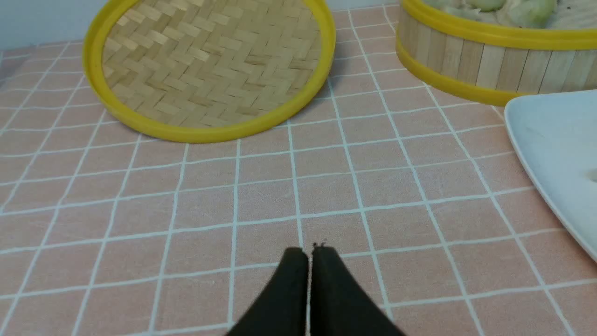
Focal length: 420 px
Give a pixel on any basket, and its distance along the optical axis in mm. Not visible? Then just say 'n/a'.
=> 489,63, 376 millimeters
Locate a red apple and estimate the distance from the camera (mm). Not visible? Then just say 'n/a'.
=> n/a
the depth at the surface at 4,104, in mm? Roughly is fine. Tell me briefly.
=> About 463 millimeters.
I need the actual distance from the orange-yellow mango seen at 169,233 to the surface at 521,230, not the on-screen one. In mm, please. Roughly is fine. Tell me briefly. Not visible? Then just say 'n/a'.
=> n/a
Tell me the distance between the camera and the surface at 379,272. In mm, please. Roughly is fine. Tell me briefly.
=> The depth is 273 millimeters.
